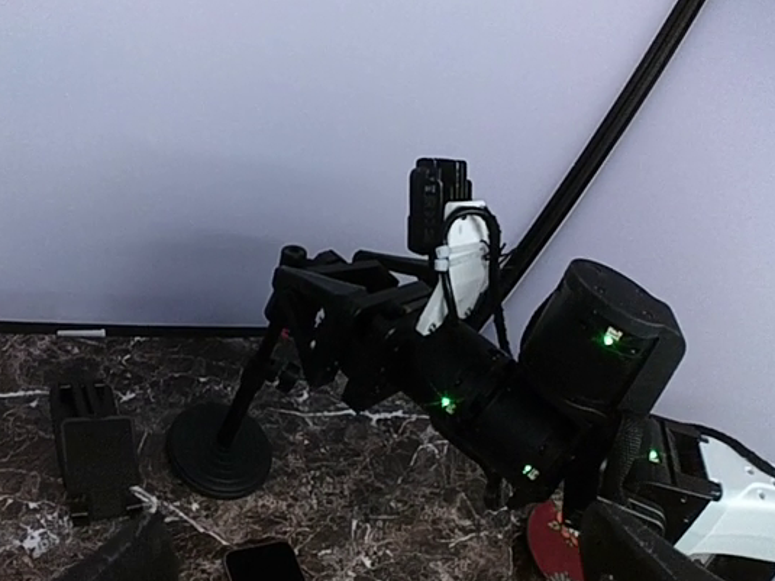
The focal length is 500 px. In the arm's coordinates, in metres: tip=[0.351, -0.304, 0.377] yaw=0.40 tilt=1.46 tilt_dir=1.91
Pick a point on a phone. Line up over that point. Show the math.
Phone: at (267, 578)
Going straight down, the gripper lands: below the picture
Error right in the picture ≈ 0.065 m
Error up in the picture ≈ 0.143 m
Picture right, in the arm's axes = (cos(yaw), sin(yaw)) = (cos(0.40), sin(0.40)) = (0.921, 0.389)
Picture up, in the arm's axes = (-sin(yaw), cos(yaw)) = (-0.389, 0.921)
Move = error right × picture right + error up × picture up = 0.065 × (0.921, 0.389) + 0.143 × (-0.389, 0.921) = (0.004, 0.157) m
Target = tip + move = (0.351, -0.304) + (0.004, 0.157) = (0.355, -0.147) m
Length of the move = √(0.004² + 0.157²) = 0.157 m
Lined up before moving (within 0.02 m)? 0.157 ≥ 0.02, so no
